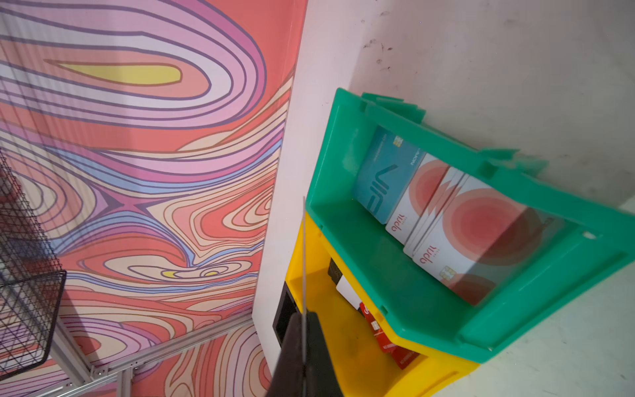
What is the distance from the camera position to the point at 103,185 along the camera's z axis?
0.39m

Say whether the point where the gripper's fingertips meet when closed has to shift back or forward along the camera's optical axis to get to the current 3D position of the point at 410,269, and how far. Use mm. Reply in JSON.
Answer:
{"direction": "forward", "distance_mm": 100}

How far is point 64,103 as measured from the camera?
307 millimetres

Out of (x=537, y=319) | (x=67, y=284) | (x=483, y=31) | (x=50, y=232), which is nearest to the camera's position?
(x=537, y=319)

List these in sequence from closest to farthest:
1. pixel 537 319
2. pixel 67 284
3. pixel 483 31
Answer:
pixel 537 319
pixel 483 31
pixel 67 284

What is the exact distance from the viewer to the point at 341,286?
29.5 centimetres

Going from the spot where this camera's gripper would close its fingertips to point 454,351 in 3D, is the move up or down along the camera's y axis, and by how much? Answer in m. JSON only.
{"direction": "down", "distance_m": 0.047}

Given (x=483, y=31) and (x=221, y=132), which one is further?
(x=221, y=132)

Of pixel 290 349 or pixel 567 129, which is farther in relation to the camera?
pixel 567 129

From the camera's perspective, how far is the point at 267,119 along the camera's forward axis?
44.9 cm

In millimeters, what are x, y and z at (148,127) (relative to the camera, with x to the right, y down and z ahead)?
(-260, -109, 368)

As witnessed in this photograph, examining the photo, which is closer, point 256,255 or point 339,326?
point 339,326

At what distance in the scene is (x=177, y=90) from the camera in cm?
35.6

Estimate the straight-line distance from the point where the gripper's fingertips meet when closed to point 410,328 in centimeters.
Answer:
9.8

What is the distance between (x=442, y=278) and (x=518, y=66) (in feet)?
0.50

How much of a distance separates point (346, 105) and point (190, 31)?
0.29 m

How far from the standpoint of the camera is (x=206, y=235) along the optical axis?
1.797ft

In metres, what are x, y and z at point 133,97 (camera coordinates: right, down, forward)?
(-0.262, -0.143, 0.337)

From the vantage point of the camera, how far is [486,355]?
14.9cm

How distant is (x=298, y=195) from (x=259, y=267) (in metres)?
0.39

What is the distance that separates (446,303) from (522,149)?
11.7cm

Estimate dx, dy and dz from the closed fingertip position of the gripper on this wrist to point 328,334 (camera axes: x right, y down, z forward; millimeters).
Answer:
(28, 98, 163)

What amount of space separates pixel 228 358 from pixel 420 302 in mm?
779

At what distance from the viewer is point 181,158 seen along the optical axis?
1.377 ft

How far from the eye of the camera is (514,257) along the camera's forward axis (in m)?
0.15

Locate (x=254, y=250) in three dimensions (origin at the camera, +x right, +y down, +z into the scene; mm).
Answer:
(-152, 145, 655)

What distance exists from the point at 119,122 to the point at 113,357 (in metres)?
0.68
